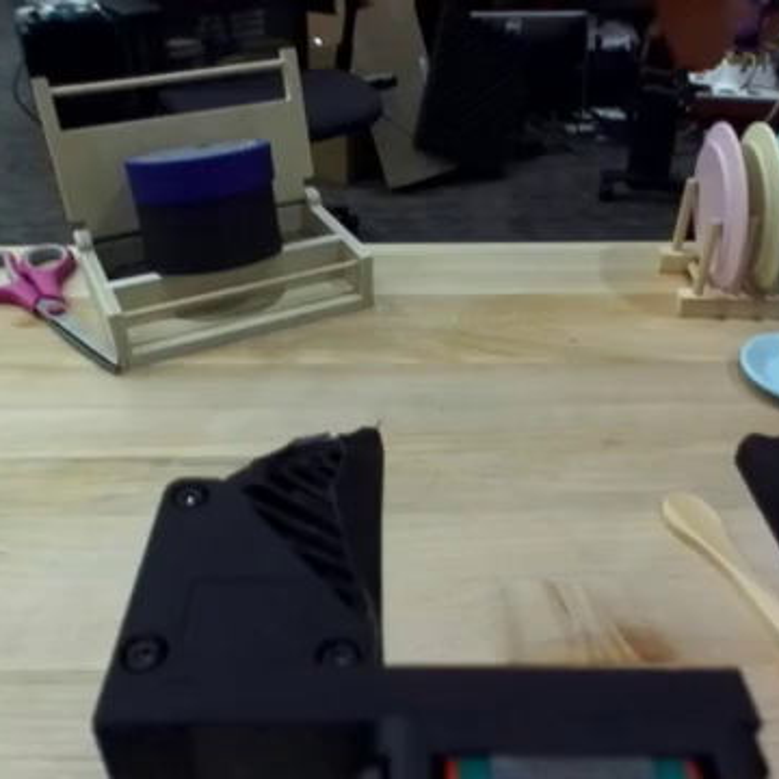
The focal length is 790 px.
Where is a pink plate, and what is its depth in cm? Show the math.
Location: (721, 174)
Opposite edges: (721, 122), (721, 286)
Size in the image = 286 - 122 = 164 px
Real size ~ 10.9 cm
Distance from the camera = focal length * real size / size in the image = 790 * 10.9 / 164 = 52.5 cm
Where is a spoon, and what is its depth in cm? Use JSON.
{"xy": [691, 518], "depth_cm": 40.3}
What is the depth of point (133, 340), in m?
0.53
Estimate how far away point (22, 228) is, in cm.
271.1
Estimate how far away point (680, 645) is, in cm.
34.5
